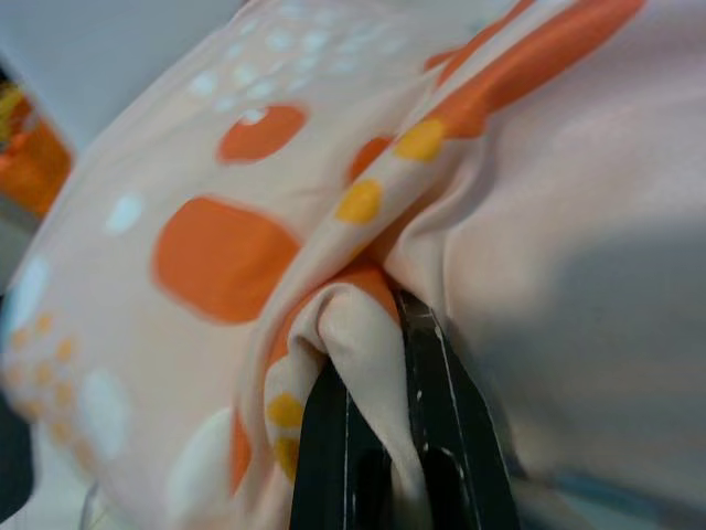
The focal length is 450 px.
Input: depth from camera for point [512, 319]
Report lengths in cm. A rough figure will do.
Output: Looking through the camera, point [512, 319] is about 9 cm away.
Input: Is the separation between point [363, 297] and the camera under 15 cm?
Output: yep
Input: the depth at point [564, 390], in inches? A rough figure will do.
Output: The distance from the camera to point [564, 390] is 3 in.
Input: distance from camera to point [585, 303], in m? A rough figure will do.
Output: From the lens, point [585, 303] is about 0.08 m away.
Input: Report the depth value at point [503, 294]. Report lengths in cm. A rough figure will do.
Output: The distance from the camera to point [503, 294] is 9 cm.
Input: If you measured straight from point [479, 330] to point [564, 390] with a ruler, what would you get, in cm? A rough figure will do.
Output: The segment joining point [479, 330] and point [564, 390] has a length of 2 cm.
